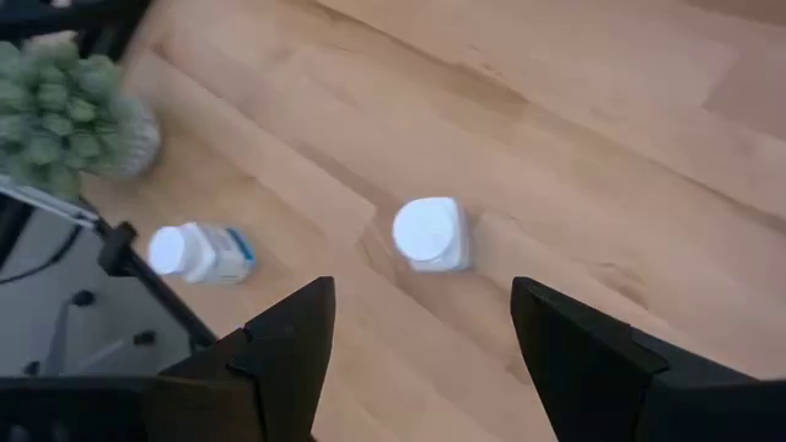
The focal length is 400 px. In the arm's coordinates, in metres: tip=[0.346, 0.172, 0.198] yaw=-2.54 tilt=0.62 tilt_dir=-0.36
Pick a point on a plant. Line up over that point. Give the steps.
Plant: at (66, 116)
Spot straight below the gripper: (510, 282)
Offset right in the image ≈ -0.365 m
Offset up in the image ≈ 0.146 m
Image right, in the arm's axes = (cos(yaw), sin(yaw)) = (cos(-2.54), sin(-2.54)) = (-0.824, -0.566)
Image up, in the arm's axes = (-sin(yaw), cos(yaw)) = (0.566, -0.824)
Move = offset right * image right + offset up * image up = -0.365 * (-0.824, -0.566) + 0.146 * (0.566, -0.824) = (0.383, 0.086) m
New position = tip + move = (0.346, 0.172) + (0.383, 0.086) = (0.729, 0.258) m
Length of the move = sqrt(0.383^2 + 0.086^2) = 0.393 m
Lined up already (within 0.02 m)? 0.393 >= 0.02, so no
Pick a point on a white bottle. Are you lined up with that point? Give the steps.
White bottle: at (200, 252)
Spot straight below the gripper: (510, 282)
Offset right in the image ≈ -0.237 m
Offset up in the image ≈ 0.024 m
Image right, in the arm's axes = (cos(yaw), sin(yaw)) = (cos(-2.54), sin(-2.54)) = (-0.824, -0.566)
Image up, in the arm's axes = (-sin(yaw), cos(yaw)) = (0.566, -0.824)
Move = offset right * image right + offset up * image up = -0.237 * (-0.824, -0.566) + 0.024 * (0.566, -0.824) = (0.209, 0.114) m
New position = tip + move = (0.346, 0.172) + (0.209, 0.114) = (0.555, 0.286) m
Length of the move = sqrt(0.209^2 + 0.114^2) = 0.238 m
Lined up (within 0.02 m)? 0.238 >= 0.02, so no
